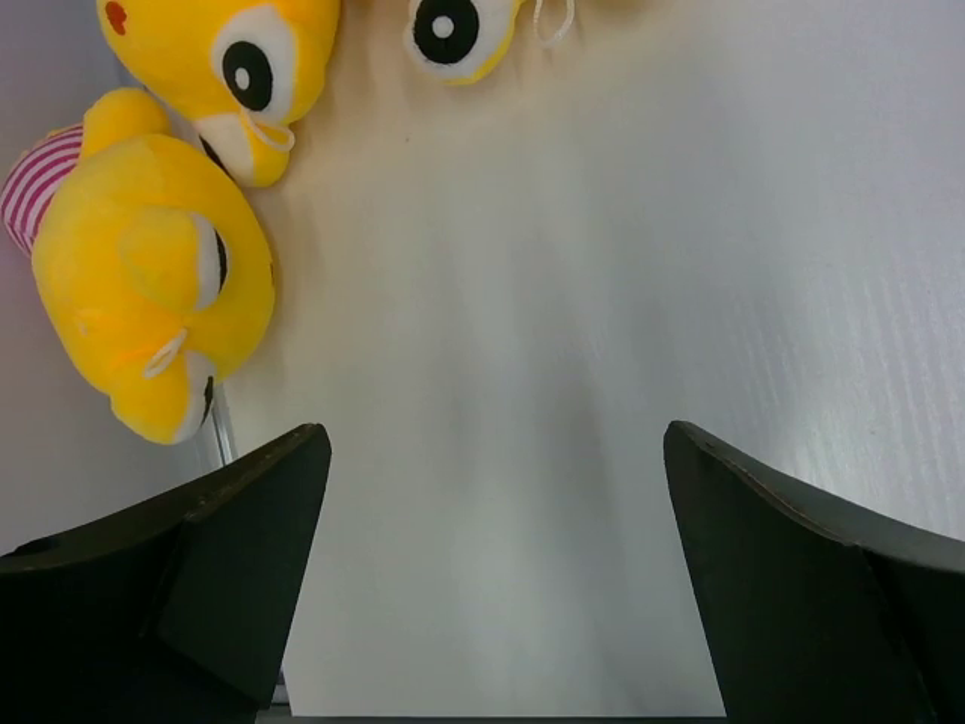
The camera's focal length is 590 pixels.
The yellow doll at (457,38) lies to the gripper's left.
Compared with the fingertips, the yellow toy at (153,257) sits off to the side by 11.9 cm to the left.
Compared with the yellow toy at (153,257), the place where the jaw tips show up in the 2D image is lower.
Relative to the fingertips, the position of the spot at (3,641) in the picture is lower.
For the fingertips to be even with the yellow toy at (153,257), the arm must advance 7.6 cm.
